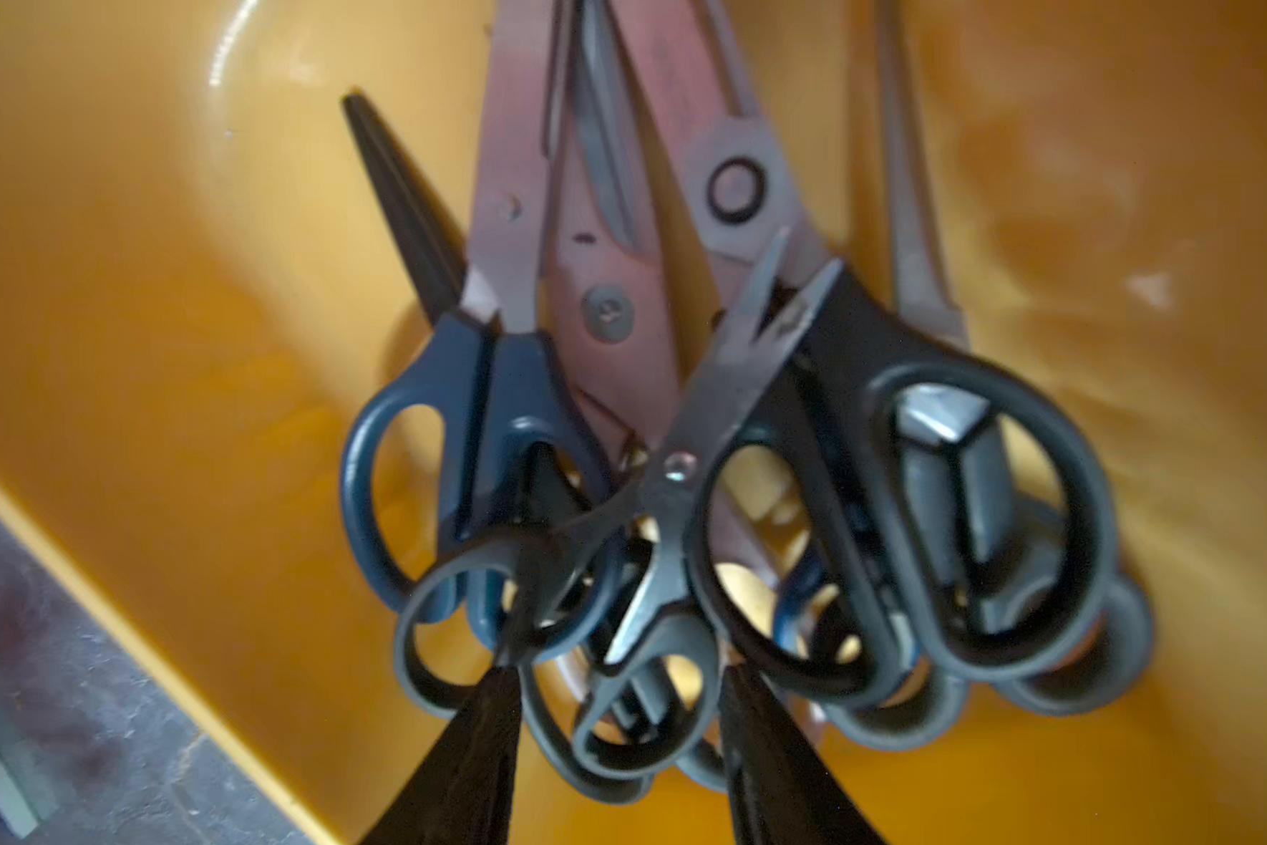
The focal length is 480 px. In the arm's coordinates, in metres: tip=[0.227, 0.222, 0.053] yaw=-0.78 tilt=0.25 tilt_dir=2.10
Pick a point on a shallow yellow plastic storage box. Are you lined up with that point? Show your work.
Shallow yellow plastic storage box: pixel (175, 314)
Spot straight below the gripper: (622, 677)
Gap right in the image ≈ -0.105 m
Gap up in the image ≈ 0.062 m
Image right, in the arm's axes = (cos(yaw), sin(yaw)) = (cos(-0.78), sin(-0.78)) = (0.711, -0.703)
Image up, in the arm's axes = (-sin(yaw), cos(yaw)) = (0.703, 0.711)
Move = gap right × image right + gap up × image up = -0.105 × (0.711, -0.703) + 0.062 × (0.703, 0.711) = (-0.031, 0.118) m
Goal = tip + move = (0.227, 0.222) + (-0.031, 0.118) = (0.196, 0.340) m
Length of the move = √((-0.031)² + 0.118²) = 0.122 m
Lined up (within 0.02 m)? 0.122 ≥ 0.02, so no
